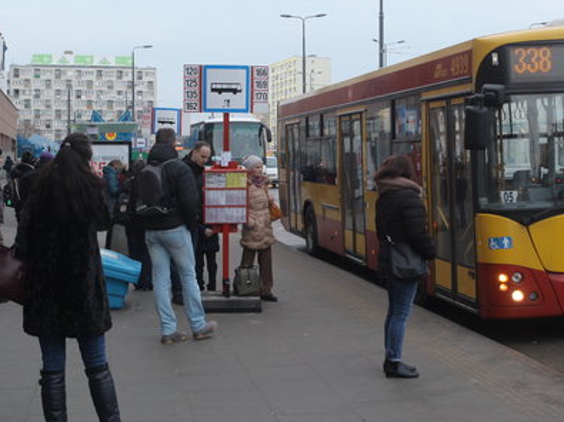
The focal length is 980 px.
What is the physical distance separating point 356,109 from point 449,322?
4.25 m

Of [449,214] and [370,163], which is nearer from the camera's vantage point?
[449,214]

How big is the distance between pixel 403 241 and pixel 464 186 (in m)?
2.32

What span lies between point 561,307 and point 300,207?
9.02m

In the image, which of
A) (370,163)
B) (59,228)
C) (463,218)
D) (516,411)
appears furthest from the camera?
(370,163)

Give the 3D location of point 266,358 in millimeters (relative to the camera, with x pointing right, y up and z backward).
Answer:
(-131, -1229, -8276)

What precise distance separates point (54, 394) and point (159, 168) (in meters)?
3.94

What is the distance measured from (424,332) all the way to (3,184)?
1762 centimetres

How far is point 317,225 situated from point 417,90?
231 inches

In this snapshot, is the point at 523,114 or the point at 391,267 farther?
the point at 523,114

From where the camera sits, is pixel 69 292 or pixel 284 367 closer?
pixel 69 292

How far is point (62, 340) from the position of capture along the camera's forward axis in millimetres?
5337

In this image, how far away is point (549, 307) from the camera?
350 inches

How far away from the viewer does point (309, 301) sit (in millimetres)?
11682

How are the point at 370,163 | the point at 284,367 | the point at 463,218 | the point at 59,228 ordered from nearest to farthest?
the point at 59,228, the point at 284,367, the point at 463,218, the point at 370,163

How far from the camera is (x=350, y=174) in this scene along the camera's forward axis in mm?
14038

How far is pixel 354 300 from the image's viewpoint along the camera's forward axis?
38.7 feet

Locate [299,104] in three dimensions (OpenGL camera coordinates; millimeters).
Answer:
(302, 1879, -17309)

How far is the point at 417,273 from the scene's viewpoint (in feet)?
24.1

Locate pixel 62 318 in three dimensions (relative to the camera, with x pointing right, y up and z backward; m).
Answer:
(-1.17, -0.57, -5.25)

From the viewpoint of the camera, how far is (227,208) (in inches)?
413

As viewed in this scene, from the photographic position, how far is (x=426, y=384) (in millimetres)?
7334

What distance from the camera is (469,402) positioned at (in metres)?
6.78
